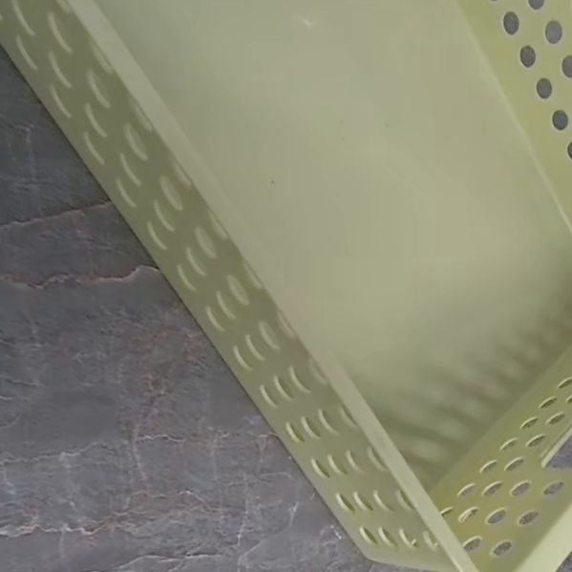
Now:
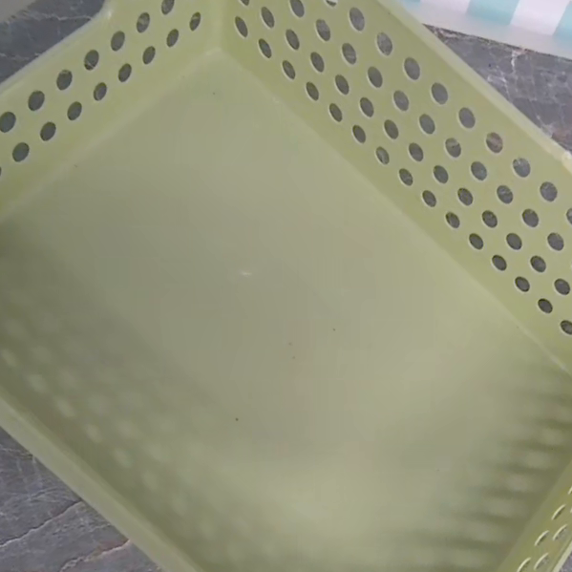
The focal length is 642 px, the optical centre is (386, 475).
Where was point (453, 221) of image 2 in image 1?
[527, 57]
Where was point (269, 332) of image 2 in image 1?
[322, 101]
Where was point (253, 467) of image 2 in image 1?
[283, 241]
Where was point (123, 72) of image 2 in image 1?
out of view
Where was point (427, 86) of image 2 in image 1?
out of view
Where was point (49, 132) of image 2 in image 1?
out of view
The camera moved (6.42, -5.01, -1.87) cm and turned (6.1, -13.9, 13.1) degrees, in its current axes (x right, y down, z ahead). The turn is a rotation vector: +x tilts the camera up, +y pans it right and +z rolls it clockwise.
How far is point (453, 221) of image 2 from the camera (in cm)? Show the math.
Same point in image 1: (527, 57)
Lens distortion: small, but non-square pixels can throw off triangulation
Depth ~ 31.2 cm
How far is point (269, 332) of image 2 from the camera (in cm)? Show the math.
Same point in image 1: (322, 101)
Lens distortion: small, but non-square pixels can throw off triangulation
Depth ~ 29.6 cm
